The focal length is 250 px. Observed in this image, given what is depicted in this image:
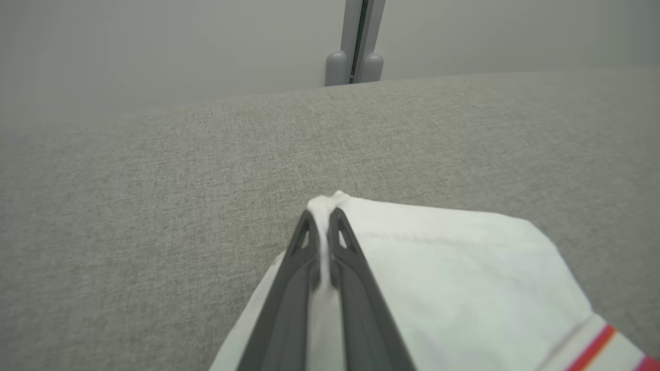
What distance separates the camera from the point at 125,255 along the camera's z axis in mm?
104

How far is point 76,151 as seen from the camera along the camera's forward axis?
0.139m

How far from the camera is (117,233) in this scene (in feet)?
0.358

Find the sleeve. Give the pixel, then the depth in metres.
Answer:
(453, 252), 0.118 metres

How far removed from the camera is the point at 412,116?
179 mm

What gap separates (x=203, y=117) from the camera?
0.165 m

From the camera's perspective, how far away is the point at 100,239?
10.7 cm

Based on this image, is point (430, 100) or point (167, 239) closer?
point (167, 239)

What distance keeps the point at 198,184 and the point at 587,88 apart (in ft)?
1.173

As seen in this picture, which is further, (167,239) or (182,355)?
(167,239)

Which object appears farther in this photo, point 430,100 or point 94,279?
point 430,100

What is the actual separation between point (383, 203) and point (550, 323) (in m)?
0.087

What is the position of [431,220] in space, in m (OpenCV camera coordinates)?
(0.050, 0.012, 0.127)

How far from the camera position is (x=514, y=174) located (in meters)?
0.151

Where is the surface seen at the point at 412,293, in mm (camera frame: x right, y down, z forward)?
(34, 41, 106)

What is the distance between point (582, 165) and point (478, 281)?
13.1 cm

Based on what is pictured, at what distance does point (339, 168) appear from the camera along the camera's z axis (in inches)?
5.61
